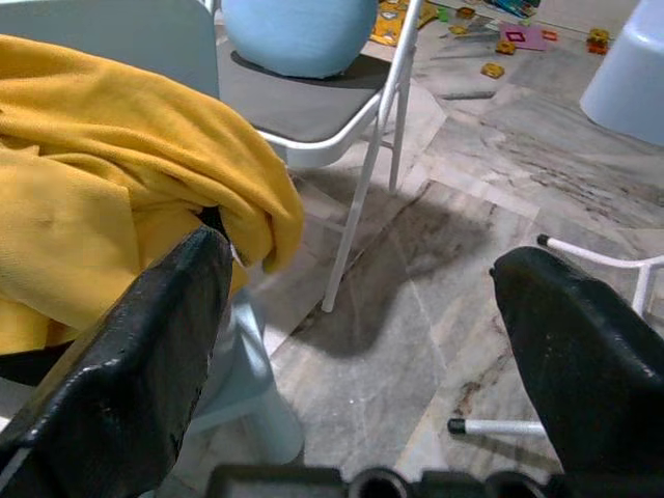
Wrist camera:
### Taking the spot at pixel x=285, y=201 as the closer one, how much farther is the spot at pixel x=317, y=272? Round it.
By about 28 inches.

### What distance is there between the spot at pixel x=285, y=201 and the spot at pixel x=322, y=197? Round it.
Close to 35 inches.

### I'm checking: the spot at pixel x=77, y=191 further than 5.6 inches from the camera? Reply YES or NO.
YES

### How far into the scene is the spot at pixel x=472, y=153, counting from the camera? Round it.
52 inches or so.

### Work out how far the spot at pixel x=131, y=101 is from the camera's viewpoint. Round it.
The depth is 10 inches.

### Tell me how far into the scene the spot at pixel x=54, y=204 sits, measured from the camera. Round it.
I'd say 9 inches.

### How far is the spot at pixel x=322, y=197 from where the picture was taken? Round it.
Around 47 inches.

